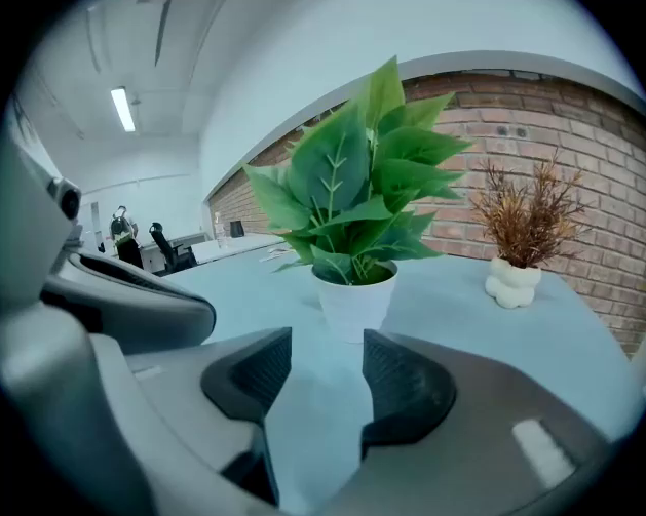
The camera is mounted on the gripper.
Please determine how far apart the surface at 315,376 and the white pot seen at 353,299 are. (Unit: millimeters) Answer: 93
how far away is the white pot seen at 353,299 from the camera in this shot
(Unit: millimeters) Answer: 151
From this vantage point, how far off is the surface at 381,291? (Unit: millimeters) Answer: 151
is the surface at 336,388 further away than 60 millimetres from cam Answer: yes
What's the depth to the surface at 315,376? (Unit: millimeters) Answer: 140
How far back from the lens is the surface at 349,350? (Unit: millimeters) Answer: 171
